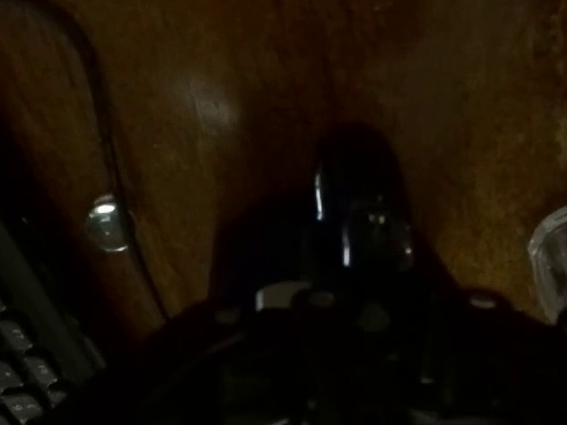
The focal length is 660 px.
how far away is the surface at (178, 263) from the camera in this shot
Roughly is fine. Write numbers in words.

two hundred forty-six millimetres

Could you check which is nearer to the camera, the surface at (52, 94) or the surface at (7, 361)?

the surface at (52, 94)

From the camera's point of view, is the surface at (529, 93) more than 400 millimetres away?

no

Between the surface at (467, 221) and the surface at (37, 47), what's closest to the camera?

the surface at (37, 47)

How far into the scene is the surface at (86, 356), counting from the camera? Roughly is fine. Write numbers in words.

two hundred thirty-nine millimetres

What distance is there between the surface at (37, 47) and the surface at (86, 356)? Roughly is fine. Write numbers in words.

one hundred twelve millimetres

